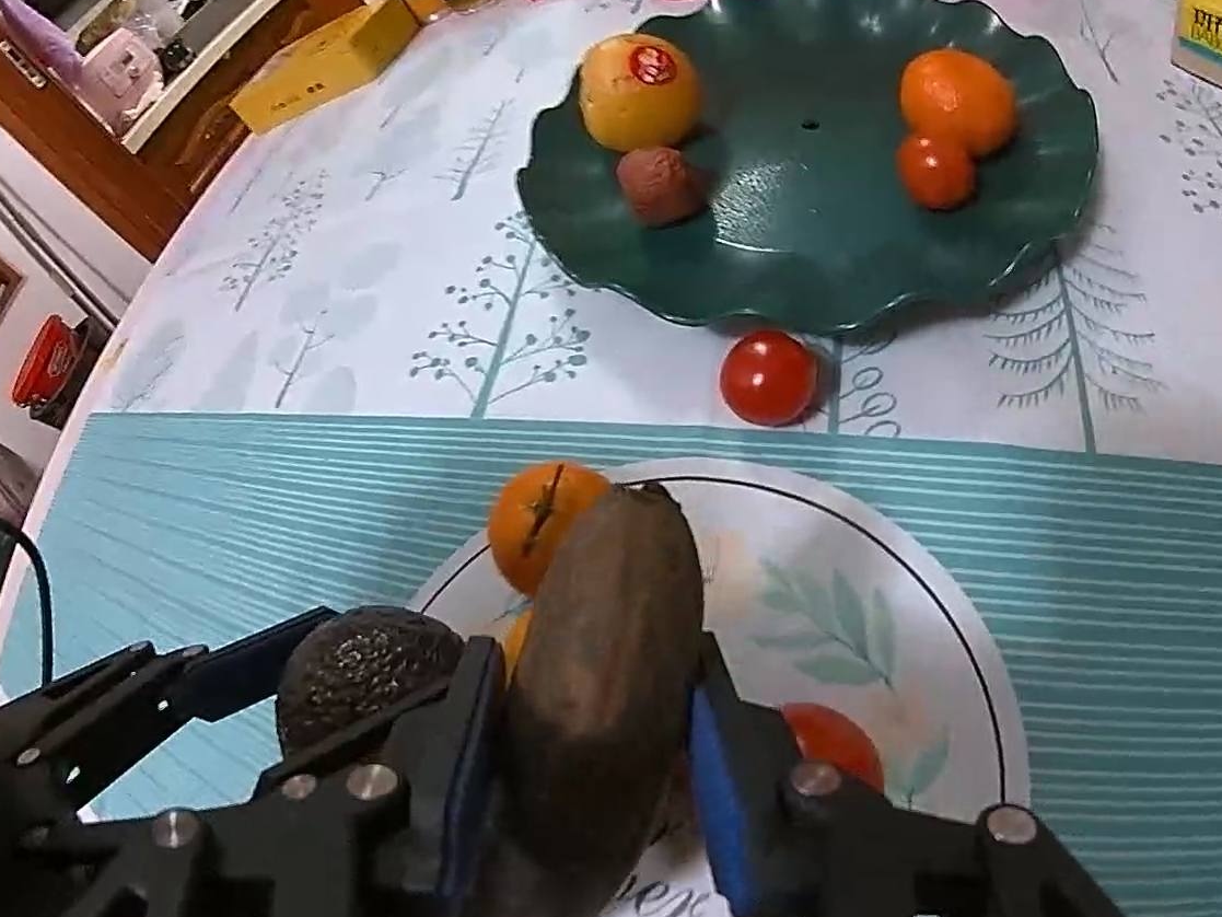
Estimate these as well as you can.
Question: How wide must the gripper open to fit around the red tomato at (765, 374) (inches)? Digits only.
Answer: 1.1

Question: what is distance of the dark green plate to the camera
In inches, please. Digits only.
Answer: 8.6

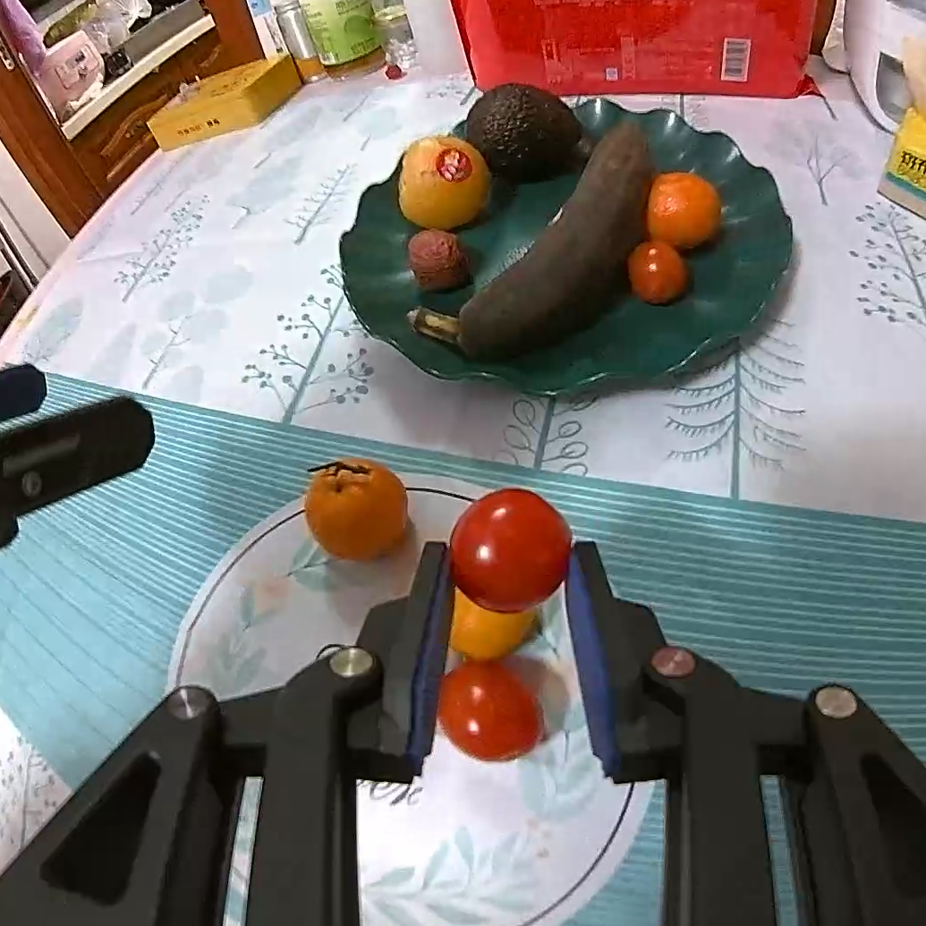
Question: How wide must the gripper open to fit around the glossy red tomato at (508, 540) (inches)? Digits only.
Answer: 1.0

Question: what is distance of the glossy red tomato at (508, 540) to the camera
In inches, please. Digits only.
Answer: 4.4

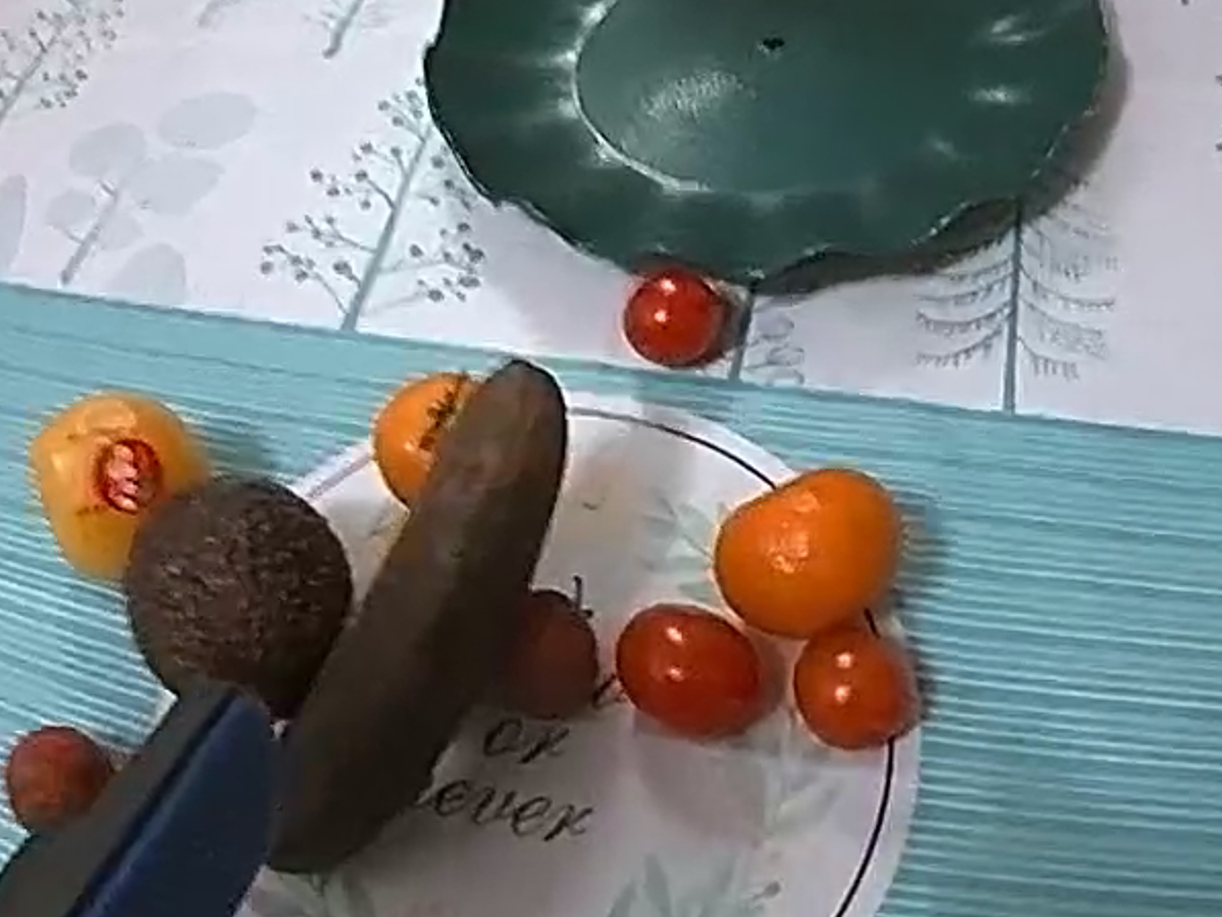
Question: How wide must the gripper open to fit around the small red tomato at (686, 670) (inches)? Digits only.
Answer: 1.4

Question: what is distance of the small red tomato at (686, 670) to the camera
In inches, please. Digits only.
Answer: 11.2

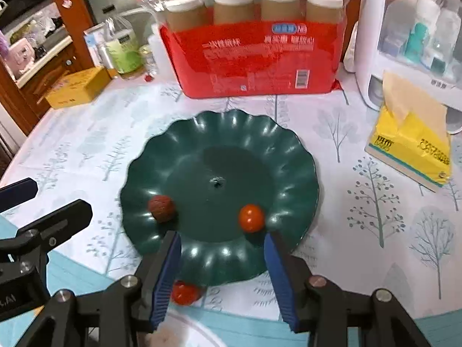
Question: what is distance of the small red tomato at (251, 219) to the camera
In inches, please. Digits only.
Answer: 9.2

